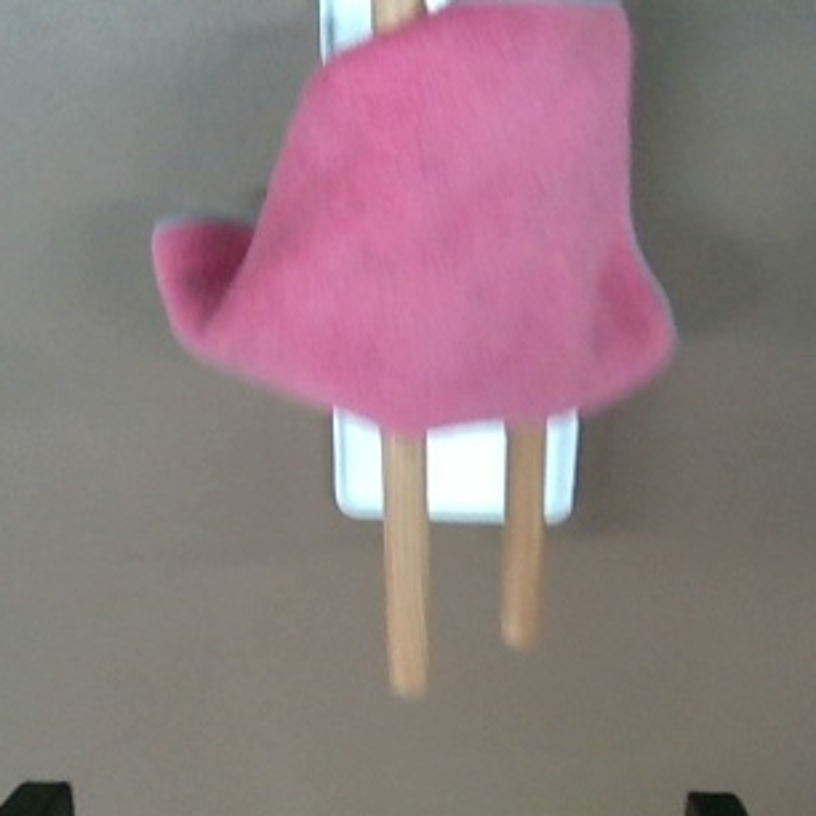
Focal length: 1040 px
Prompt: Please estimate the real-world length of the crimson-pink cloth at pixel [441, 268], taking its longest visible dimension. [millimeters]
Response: Best guess, 154 mm.

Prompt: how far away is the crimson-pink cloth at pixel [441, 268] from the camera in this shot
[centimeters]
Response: The depth is 28.8 cm.

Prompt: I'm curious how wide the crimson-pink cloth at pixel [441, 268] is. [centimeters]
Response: About 10.8 cm across.

